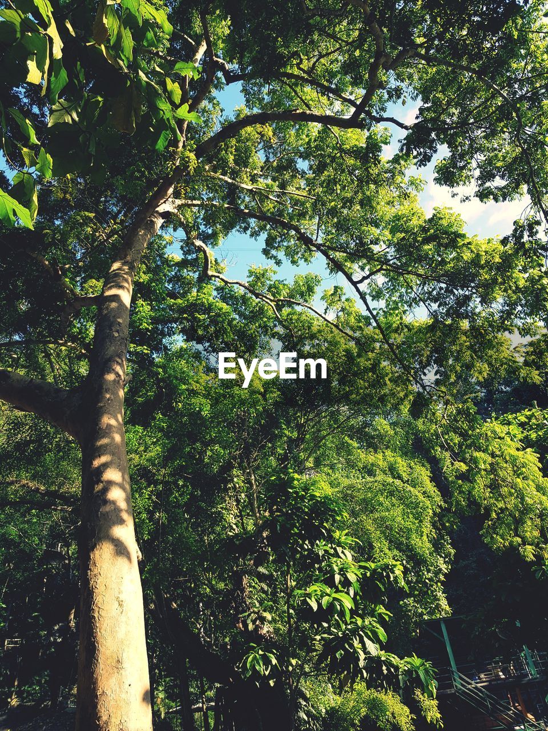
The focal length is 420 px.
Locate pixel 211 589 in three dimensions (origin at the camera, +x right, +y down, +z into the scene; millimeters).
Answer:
(-1058, 3781, 7031)

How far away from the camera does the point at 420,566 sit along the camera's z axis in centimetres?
1205

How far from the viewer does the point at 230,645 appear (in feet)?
21.7

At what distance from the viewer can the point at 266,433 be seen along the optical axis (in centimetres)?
950

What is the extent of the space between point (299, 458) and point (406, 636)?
834cm

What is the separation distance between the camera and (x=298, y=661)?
6.44 meters

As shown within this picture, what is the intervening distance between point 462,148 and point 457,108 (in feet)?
1.64

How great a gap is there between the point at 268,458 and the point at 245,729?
4.86 m

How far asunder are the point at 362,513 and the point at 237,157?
28.8ft

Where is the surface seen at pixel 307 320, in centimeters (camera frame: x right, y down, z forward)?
(81, -108, 991)

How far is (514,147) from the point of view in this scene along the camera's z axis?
5.73 meters

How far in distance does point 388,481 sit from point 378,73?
9214 mm

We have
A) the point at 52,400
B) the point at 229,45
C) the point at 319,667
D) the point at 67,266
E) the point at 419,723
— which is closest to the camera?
the point at 52,400

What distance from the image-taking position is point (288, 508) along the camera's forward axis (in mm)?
6176

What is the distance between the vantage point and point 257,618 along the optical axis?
6480 millimetres

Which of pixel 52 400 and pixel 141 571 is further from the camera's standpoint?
pixel 141 571

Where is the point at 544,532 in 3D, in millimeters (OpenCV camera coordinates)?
(4700, 2897, 7211)

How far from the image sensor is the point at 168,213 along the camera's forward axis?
18.3 feet

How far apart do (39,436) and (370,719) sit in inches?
334

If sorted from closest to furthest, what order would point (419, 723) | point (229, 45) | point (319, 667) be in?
1. point (229, 45)
2. point (319, 667)
3. point (419, 723)

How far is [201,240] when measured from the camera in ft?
36.0

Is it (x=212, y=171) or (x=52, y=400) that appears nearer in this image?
(x=52, y=400)

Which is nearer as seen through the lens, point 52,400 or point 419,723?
point 52,400
